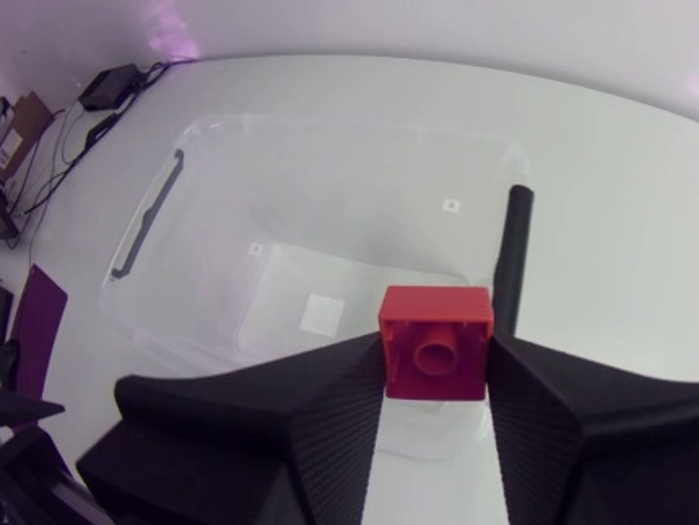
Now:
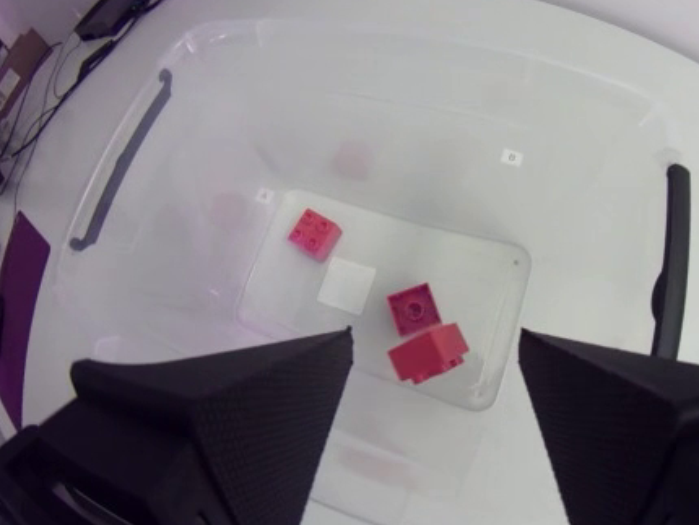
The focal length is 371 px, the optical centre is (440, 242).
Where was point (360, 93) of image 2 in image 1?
[318, 165]
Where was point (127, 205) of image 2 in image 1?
[141, 259]
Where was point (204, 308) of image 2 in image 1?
[209, 340]
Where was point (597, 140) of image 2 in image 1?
[481, 181]
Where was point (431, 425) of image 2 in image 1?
[394, 424]
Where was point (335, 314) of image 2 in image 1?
[314, 338]
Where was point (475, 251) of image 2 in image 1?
[423, 282]
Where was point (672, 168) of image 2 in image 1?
[514, 189]
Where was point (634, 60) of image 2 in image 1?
[564, 108]
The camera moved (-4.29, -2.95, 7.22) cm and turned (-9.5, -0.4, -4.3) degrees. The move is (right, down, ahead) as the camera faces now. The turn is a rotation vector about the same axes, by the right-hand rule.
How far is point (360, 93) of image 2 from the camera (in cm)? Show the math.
Match in image 1: (318, 165)
Lens distortion: too large to triangulate
Depth by eye ≈ 18.7 cm
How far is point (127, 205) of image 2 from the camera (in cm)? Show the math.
Match in image 1: (141, 259)
Lens distortion: too large to triangulate
Depth by eye ≈ 32.8 cm
